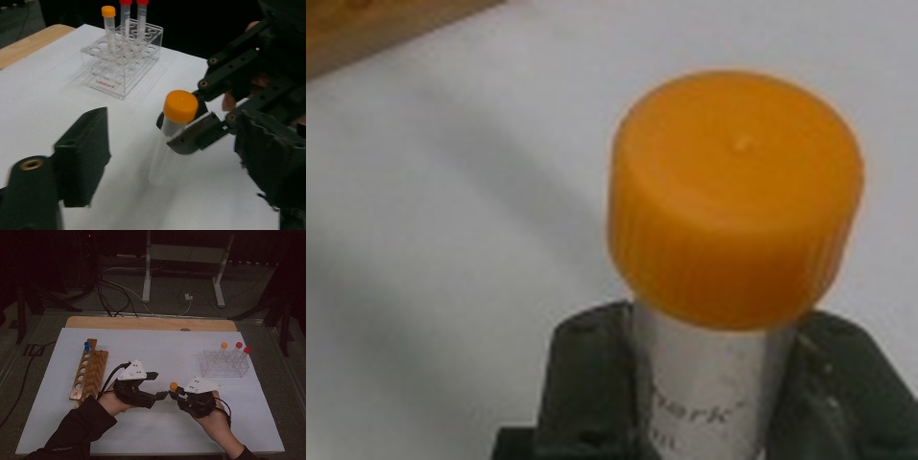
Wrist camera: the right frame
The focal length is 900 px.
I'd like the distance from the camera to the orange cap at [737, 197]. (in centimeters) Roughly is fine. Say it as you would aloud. Six centimetres
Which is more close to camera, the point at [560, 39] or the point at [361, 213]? The point at [361, 213]
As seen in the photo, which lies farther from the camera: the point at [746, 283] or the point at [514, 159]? The point at [514, 159]
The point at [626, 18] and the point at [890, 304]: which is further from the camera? The point at [626, 18]
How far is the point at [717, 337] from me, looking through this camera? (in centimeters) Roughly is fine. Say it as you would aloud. Seven centimetres
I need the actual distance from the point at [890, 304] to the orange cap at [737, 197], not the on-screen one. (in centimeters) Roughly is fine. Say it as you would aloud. Twenty-three centimetres
